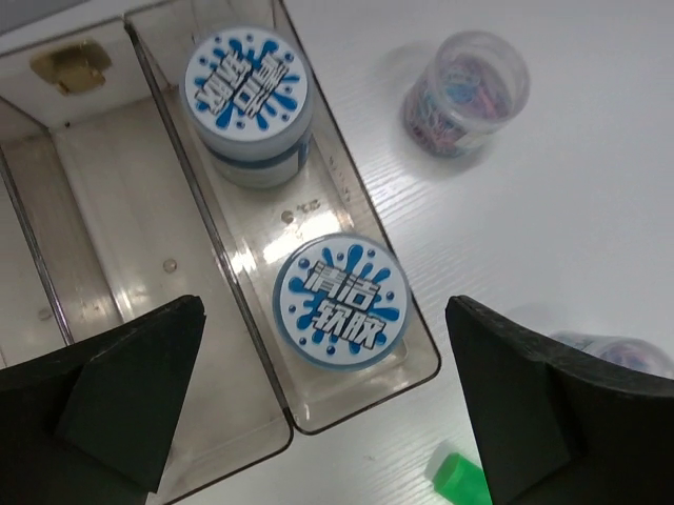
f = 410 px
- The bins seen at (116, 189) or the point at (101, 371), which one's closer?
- The point at (101, 371)
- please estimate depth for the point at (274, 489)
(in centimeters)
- 24.3 cm
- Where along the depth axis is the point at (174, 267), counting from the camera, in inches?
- 10.0 in
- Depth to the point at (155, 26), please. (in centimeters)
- 21.4 cm
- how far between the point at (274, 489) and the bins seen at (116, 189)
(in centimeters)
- 20.7 cm
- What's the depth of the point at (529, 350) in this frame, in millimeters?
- 91 mm
